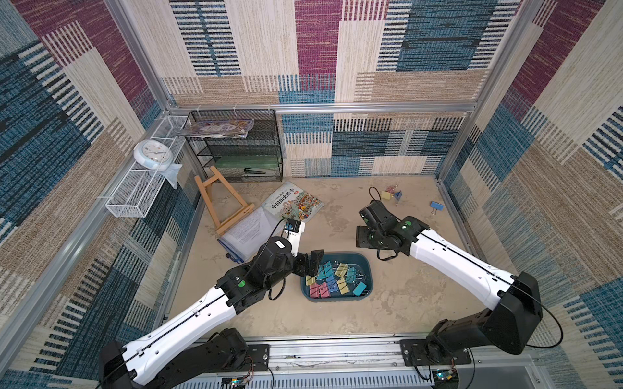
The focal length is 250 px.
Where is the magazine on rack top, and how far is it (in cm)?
(238, 129), 88.4 cm
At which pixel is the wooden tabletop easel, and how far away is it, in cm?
(220, 229), 99.3 cm
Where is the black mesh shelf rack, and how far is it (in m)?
(255, 157), 1.105 m
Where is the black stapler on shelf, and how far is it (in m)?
(248, 170), 1.124 m
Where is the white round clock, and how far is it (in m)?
(159, 156), 0.772 m
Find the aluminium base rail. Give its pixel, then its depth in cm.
(343, 361), 74.0 cm
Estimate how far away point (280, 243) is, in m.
0.547
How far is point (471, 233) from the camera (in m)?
1.045
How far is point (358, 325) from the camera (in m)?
0.807
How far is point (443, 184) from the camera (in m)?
1.251
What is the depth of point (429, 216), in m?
1.081
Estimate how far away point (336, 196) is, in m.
1.163
